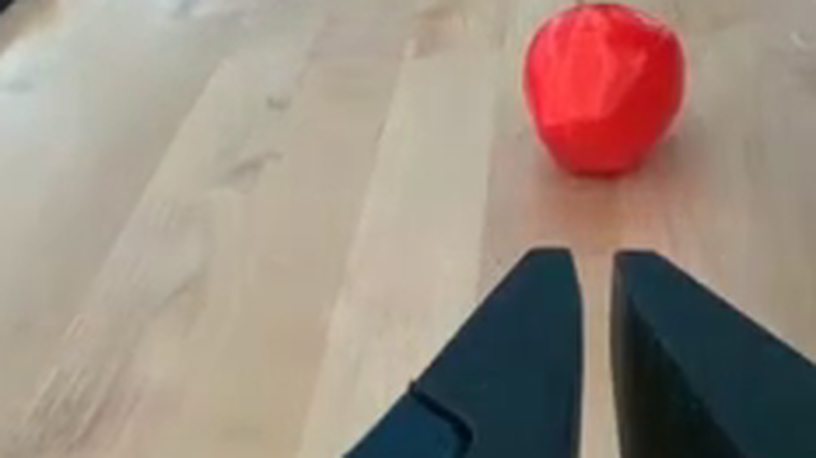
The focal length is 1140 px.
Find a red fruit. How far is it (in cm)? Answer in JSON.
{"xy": [607, 50], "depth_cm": 40.7}
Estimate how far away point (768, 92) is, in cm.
45.2
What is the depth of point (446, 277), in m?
0.38
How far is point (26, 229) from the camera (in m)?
0.45
